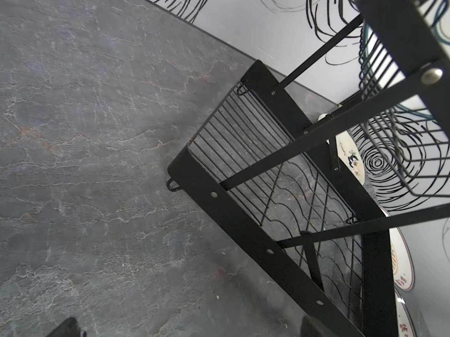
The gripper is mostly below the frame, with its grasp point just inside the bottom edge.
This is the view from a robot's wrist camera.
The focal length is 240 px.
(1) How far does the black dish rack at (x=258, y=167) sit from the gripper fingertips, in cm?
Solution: roughly 15.9 centimeters
